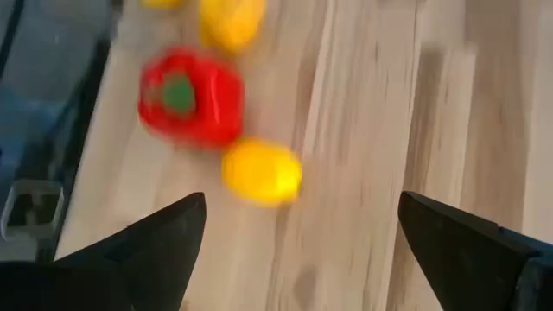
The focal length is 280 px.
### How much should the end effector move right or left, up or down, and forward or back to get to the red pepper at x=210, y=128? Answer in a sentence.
I'd say 62mm left, 4mm up and 101mm forward.

